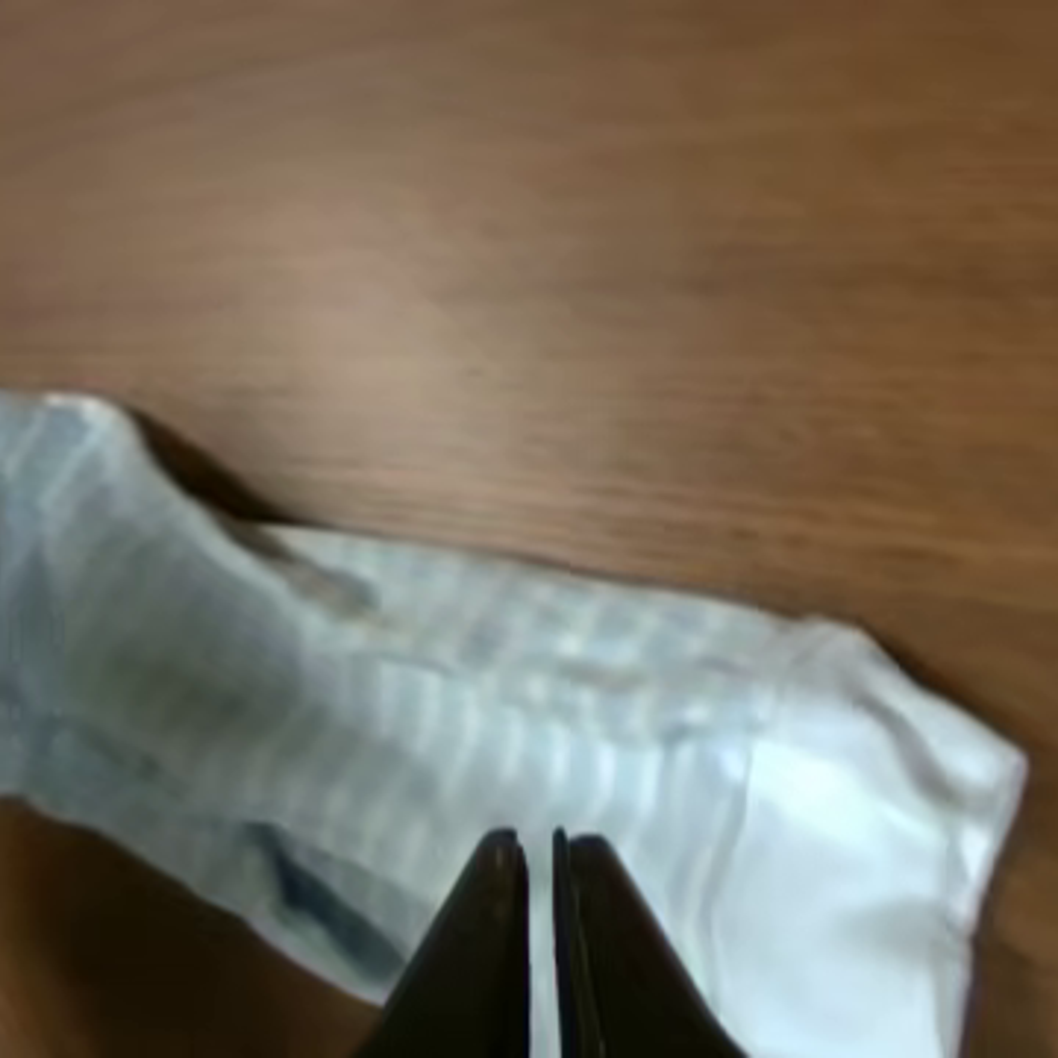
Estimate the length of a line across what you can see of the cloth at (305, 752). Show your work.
Actual size ≈ 9.4 cm
Opposite edges: (256, 931), (364, 540)
Size in pixels = sqrt((364 - 256)^2 + (931 - 540)^2) = 406 px
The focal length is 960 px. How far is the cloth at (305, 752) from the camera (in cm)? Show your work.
Distance = focal length * actual size / size in pixels = 960 * 9.4 / 406 = 22.2 cm
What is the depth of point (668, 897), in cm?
17.3
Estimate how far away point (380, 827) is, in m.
0.201
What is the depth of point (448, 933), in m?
0.070
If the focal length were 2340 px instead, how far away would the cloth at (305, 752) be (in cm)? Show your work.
Distance = focal length * actual size / size in pixels = 2340 * 9.4 / 406 = 54.2 cm
